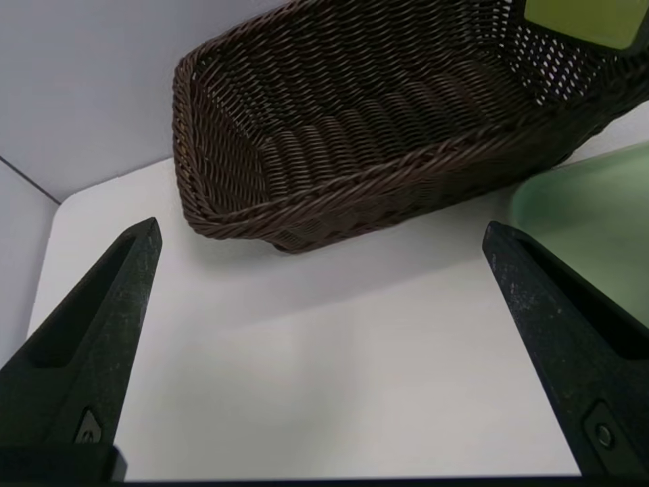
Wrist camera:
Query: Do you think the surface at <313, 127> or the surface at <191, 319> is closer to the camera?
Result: The surface at <191, 319>.
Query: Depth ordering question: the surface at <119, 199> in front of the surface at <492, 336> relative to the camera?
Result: No.
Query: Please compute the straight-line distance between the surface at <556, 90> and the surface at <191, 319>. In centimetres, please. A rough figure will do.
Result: Around 33 cm.
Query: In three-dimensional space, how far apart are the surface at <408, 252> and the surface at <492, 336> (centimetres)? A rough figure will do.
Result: Around 8 cm.
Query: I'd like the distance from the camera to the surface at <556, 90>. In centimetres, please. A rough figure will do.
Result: Around 34 cm.
